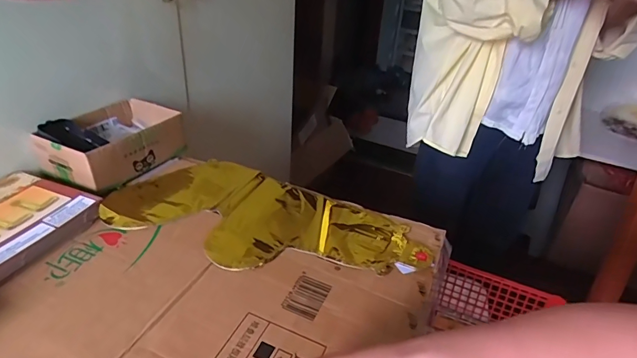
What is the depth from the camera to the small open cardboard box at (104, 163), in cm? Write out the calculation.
Edges: (42, 169), (182, 116)
Real size across the view ≈ 23.8 cm
Size in pixels = √((182 − 42)² + (169 − 116)²) = 150 px
Focal length ≈ 410 px
Distance from the camera = focal length × real size ÷ size in pixels = 410 × 23.8 ÷ 150 = 65.1 cm
